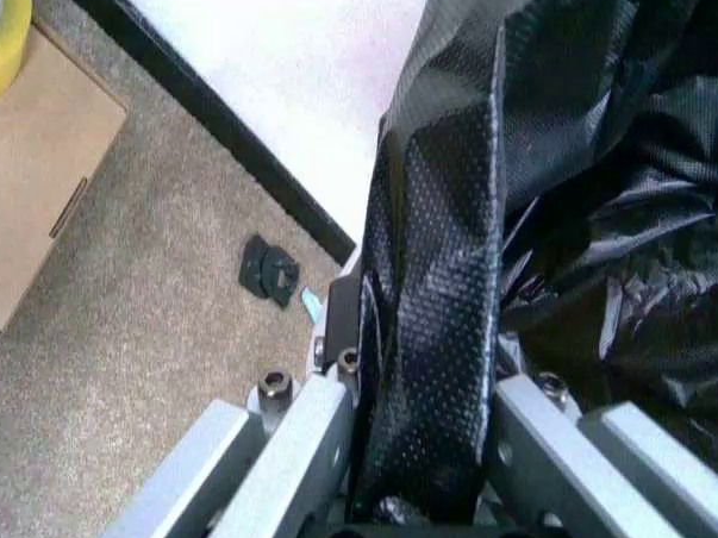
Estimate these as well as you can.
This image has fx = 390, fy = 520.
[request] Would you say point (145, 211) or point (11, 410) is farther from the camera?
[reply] point (145, 211)
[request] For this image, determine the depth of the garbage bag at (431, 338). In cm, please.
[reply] 7.9cm
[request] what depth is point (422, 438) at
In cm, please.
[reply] 8.0cm
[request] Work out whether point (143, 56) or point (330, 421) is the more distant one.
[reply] point (143, 56)
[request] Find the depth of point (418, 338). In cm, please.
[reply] 8.0cm
